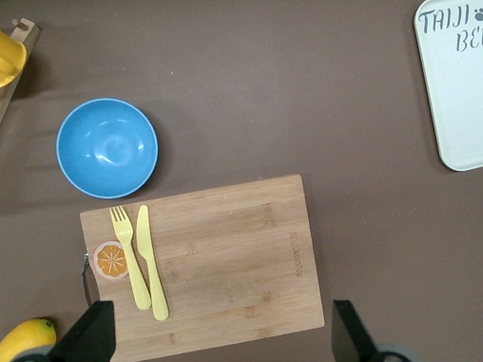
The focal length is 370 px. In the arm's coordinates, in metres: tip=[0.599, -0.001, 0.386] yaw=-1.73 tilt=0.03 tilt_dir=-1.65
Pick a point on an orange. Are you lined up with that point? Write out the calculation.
Orange: at (107, 259)
Spot straight below the gripper: (232, 189)
Gap right in the image ≈ -0.184 m
Gap up in the image ≈ -0.098 m
Image right, in the arm's axes = (cos(yaw), sin(yaw)) = (cos(-1.73), sin(-1.73)) = (-0.159, -0.987)
Image up, in the arm's axes = (-sin(yaw), cos(yaw)) = (0.987, -0.159)
Move = gap right × image right + gap up × image up = -0.184 × (-0.159, -0.987) + (-0.098) × (0.987, -0.159) = (-0.067, 0.197) m
Target = tip + move = (0.599, -0.001) + (-0.067, 0.197) = (0.532, 0.196) m
Distance to move = √((-0.067)² + 0.197²) = 0.208 m
Lined up (within 0.02 m)? 0.208 ≥ 0.02, so no
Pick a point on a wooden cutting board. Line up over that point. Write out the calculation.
Wooden cutting board: at (232, 245)
Spot straight below the gripper: (232, 189)
Gap right in the image ≈ -0.002 m
Gap up in the image ≈ -0.083 m
Image right, in the arm's axes = (cos(yaw), sin(yaw)) = (cos(-1.73), sin(-1.73)) = (-0.159, -0.987)
Image up, in the arm's axes = (-sin(yaw), cos(yaw)) = (0.987, -0.159)
Move = gap right × image right + gap up × image up = -0.002 × (-0.159, -0.987) + (-0.083) × (0.987, -0.159) = (-0.082, 0.015) m
Target = tip + move = (0.599, -0.001) + (-0.082, 0.015) = (0.517, 0.014) m
Distance to move = √((-0.082)² + 0.015²) = 0.083 m
Lined up to begin with (within 0.02 m)? 0.083 ≥ 0.02, so no
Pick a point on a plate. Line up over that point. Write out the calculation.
Plate: at (106, 141)
Spot straight below the gripper: (232, 189)
Gap right in the image ≈ -0.181 m
Gap up in the image ≈ 0.074 m
Image right, in the arm's axes = (cos(yaw), sin(yaw)) = (cos(-1.73), sin(-1.73)) = (-0.159, -0.987)
Image up, in the arm's axes = (-sin(yaw), cos(yaw)) = (0.987, -0.159)
Move = gap right × image right + gap up × image up = -0.181 × (-0.159, -0.987) + 0.074 × (0.987, -0.159) = (0.102, 0.167) m
Target = tip + move = (0.599, -0.001) + (0.102, 0.167) = (0.701, 0.166) m
Distance to move = √(0.102² + 0.167²) = 0.196 m
Lined up to begin with (within 0.02 m)? 0.196 ≥ 0.02, so no
